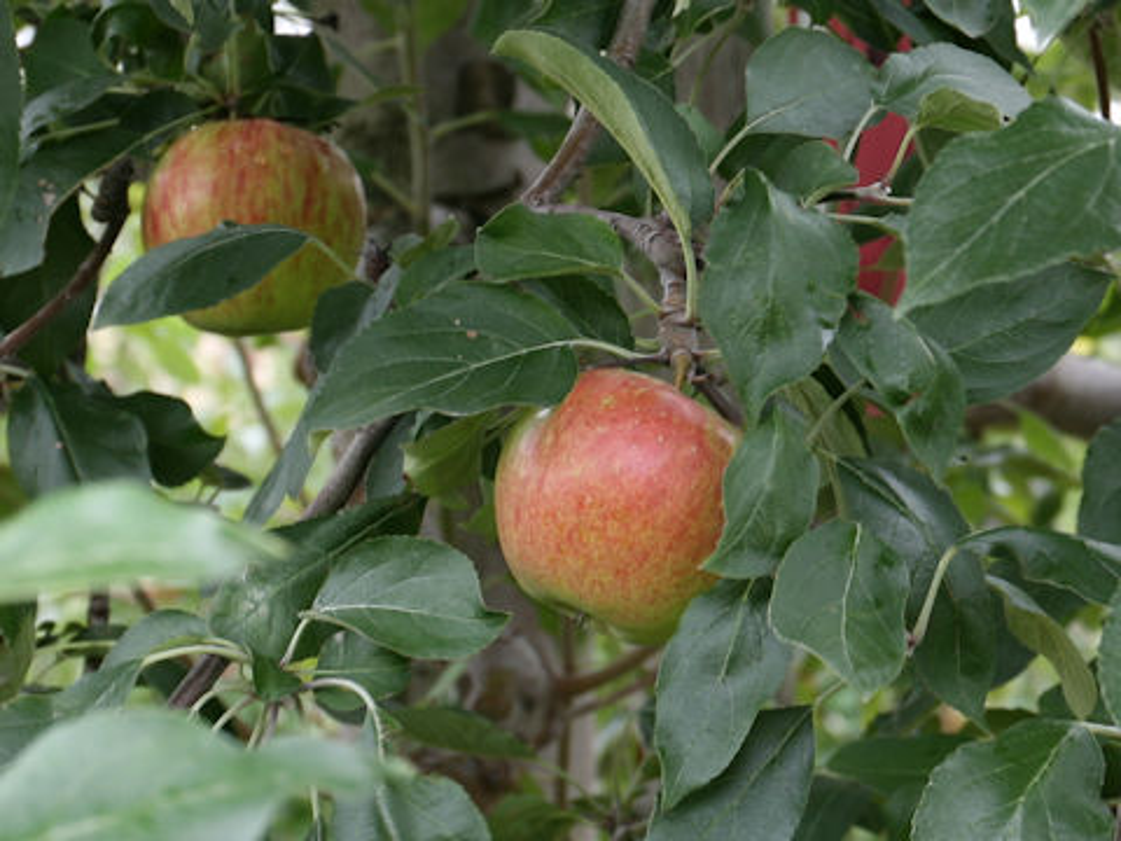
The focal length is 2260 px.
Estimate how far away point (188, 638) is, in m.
0.65
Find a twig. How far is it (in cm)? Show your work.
Pixel: (314, 510)
Endpoints: (178, 706), (386, 419)
Span in pixels = sqrt((386 - 178)^2 + (706 - 419)^2) = 354 px
Real span: about 11.6 cm
Distance from the camera = focal length * real span / span in pixels = 2260 * 11.6 / 354 = 74.1 cm
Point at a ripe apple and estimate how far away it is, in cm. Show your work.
Pixel: (615, 501)
Endpoints: (599, 617), (631, 372)
Span in pixels = sqrt((631 - 599)^2 + (617 - 372)^2) = 247 px
Real span: about 7.2 cm
Distance from the camera = focal length * real span / span in pixels = 2260 * 7.2 / 247 = 65.9 cm
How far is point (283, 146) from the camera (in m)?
0.86
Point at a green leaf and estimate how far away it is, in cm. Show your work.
Pixel: (449, 358)
Endpoints: (311, 400), (573, 332)
Span in pixels = sqrt((573 - 311)^2 + (400 - 332)^2) = 271 px
Real span: about 7.9 cm
Distance from the camera = focal length * real span / span in pixels = 2260 * 7.9 / 271 = 65.9 cm
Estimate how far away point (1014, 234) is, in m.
0.55
